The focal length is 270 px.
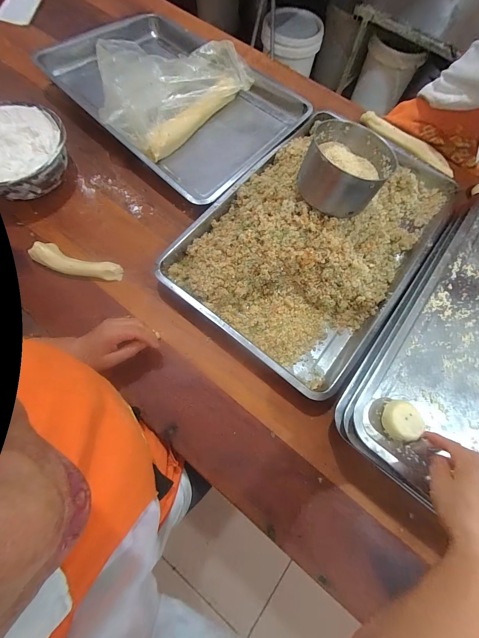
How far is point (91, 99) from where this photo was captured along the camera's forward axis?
2.222 feet

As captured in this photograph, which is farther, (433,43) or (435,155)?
(433,43)

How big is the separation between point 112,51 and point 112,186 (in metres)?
0.397

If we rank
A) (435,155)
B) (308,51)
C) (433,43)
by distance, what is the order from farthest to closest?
1. (308,51)
2. (433,43)
3. (435,155)

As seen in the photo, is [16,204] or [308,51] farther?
[308,51]

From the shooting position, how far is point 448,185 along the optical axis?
60.4 centimetres

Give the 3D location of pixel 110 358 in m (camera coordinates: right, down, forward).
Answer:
(-0.194, 0.060, 0.405)

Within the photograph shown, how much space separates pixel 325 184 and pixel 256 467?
18.08 inches

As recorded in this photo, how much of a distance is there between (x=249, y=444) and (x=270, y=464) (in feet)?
0.146

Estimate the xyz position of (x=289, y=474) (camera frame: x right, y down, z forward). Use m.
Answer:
(0.079, 0.247, 0.428)

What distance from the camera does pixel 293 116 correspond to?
66.6 centimetres

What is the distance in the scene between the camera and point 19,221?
0.552 metres

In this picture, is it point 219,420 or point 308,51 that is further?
point 308,51

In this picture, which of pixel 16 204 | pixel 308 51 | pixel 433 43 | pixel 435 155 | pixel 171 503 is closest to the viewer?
pixel 171 503

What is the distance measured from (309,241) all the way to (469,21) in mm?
1579

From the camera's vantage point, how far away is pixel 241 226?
493 mm

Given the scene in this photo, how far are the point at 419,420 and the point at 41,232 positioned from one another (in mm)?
753

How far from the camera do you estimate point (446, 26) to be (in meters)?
1.192

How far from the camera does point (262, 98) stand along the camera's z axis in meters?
0.696

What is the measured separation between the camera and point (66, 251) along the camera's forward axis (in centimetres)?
54.4

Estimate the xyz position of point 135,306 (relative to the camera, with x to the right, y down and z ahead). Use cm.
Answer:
(-19.9, -2.4, 51.2)

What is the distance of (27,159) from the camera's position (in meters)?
0.559

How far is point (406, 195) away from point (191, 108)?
54.2cm
